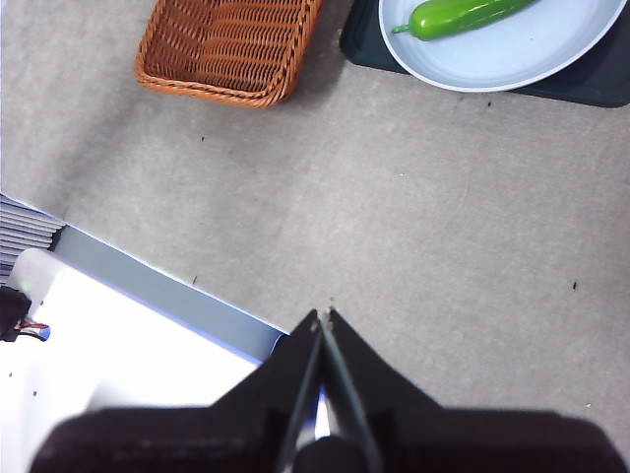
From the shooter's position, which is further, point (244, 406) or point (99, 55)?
point (99, 55)

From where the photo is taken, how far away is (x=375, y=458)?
69 millimetres

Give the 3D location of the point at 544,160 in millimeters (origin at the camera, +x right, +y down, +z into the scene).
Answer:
(179, -60, 359)

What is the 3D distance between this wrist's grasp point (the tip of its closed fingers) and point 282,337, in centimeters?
30.5

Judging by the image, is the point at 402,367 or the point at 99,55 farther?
the point at 99,55

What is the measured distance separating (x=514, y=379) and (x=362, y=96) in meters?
0.28

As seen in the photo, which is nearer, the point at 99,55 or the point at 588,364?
the point at 588,364

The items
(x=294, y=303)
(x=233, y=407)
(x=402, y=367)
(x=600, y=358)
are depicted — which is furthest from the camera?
(x=294, y=303)

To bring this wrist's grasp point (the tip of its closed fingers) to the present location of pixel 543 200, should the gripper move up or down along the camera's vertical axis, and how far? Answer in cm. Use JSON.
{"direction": "up", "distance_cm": 5.3}

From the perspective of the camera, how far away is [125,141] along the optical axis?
21.67 inches

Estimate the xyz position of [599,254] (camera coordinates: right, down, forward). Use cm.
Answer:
(20.6, 1.5, 33.2)

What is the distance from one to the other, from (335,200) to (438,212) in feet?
0.32

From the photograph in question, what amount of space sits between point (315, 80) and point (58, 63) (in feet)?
1.37

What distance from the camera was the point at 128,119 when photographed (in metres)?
0.56

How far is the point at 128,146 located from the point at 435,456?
22.45 inches

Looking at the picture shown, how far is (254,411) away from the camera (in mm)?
58

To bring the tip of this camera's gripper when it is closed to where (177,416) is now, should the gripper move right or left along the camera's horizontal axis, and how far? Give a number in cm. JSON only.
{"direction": "left", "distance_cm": 1.8}

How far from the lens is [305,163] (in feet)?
1.46

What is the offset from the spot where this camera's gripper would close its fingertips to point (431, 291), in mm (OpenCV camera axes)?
(92, 21, 239)

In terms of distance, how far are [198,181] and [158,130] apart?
0.313 feet

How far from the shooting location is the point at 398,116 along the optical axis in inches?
16.42

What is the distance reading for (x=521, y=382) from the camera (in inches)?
13.17

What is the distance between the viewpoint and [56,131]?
0.60 meters

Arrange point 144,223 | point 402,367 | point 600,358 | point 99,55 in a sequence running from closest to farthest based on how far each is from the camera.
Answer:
point 600,358
point 402,367
point 144,223
point 99,55

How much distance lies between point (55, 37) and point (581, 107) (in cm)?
69.1

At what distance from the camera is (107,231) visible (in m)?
0.53

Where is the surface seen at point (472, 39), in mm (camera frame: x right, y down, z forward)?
(134, -174, 397)
